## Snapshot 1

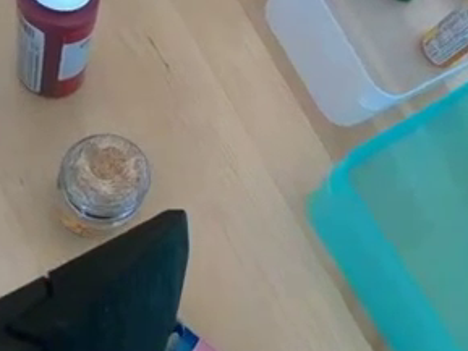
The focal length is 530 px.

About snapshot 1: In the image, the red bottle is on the left.
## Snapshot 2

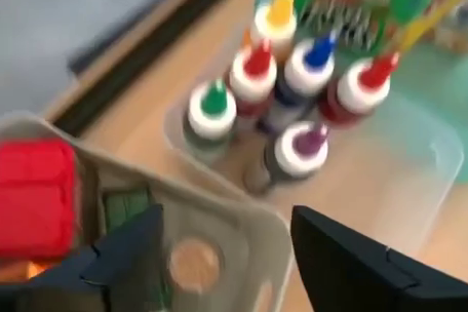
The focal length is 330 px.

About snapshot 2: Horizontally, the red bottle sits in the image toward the right.
